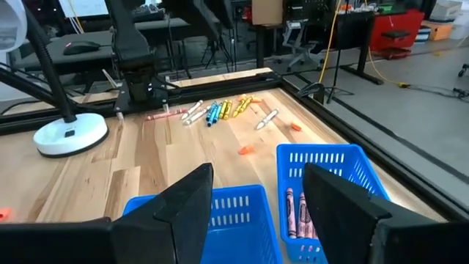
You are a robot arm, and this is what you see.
To face the pink crayon located at (x=290, y=204) head-on, the hand should translate 54 millimeters right and 137 millimeters down.
Projected onto the approach axis, the distance from the fingertips to the pink crayon located at (x=290, y=204) comes to 153 millimeters.
Along where the gripper points, the separation between its tips and the blue basket located at (x=242, y=242) is 114 millimeters.
